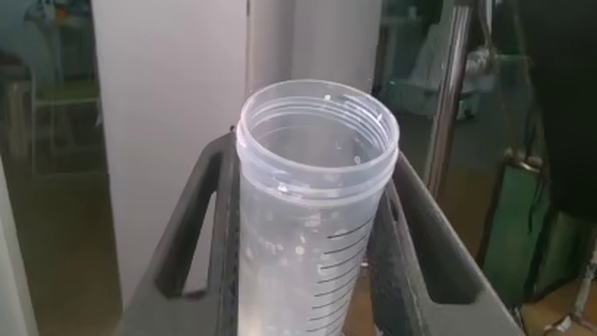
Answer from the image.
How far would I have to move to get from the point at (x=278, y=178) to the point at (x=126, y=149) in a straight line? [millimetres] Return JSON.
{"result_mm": 1207}

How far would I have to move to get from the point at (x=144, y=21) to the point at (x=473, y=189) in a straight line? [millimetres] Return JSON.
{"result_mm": 2035}

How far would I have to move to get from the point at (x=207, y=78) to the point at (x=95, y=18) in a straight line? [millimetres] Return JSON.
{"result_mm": 315}

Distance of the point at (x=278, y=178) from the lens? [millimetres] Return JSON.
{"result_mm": 101}

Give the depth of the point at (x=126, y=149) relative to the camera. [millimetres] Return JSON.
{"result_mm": 1220}

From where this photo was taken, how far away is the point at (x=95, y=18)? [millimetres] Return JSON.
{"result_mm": 1061}

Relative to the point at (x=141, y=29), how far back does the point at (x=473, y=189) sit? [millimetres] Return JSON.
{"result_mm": 1490}

